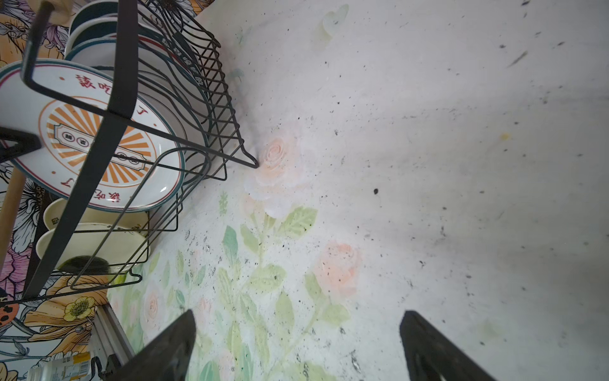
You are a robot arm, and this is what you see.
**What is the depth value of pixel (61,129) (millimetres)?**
Around 245 millimetres.

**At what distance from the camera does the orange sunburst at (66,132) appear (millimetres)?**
Around 248 millimetres.

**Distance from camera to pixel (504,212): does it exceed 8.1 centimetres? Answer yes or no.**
Yes.

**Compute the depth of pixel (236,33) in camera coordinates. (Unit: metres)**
Around 0.379 metres.

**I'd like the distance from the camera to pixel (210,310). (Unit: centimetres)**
Around 29.6 centimetres.

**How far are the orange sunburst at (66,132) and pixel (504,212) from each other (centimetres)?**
Around 42.3 centimetres.

